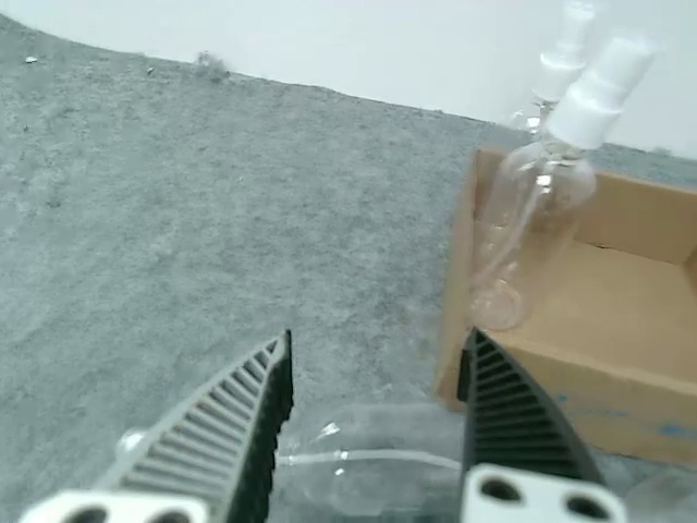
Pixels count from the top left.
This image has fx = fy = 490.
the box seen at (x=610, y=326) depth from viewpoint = 28.0 centimetres
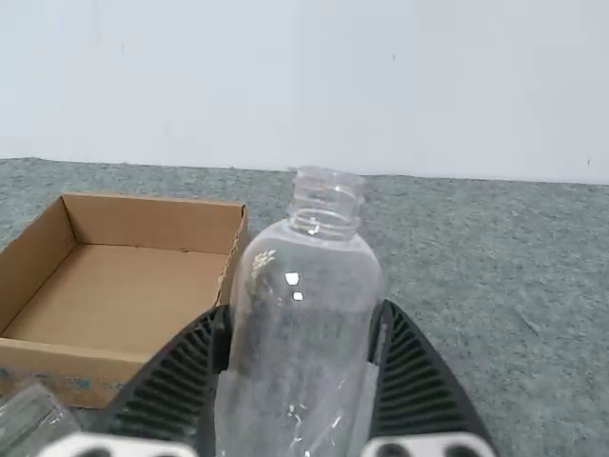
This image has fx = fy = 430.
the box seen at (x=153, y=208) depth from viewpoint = 35.4 centimetres
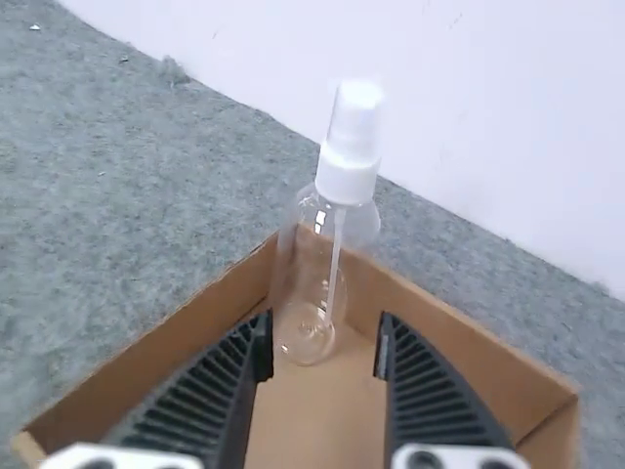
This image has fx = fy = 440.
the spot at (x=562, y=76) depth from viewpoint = 27.6 centimetres
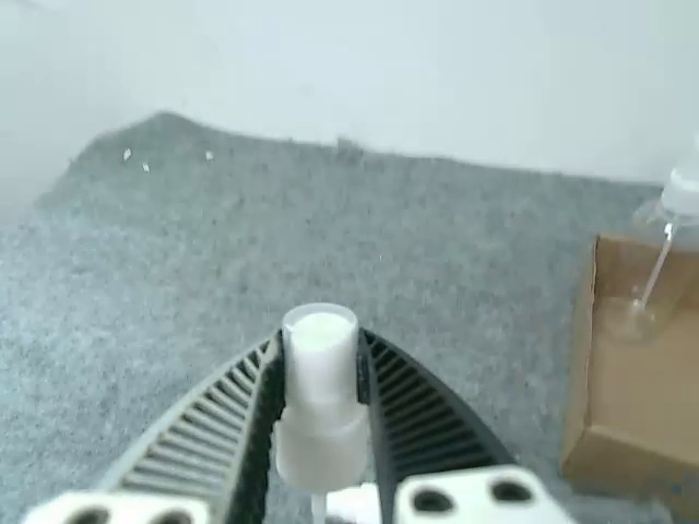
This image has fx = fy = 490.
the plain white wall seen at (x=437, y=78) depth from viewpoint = 46.0 centimetres
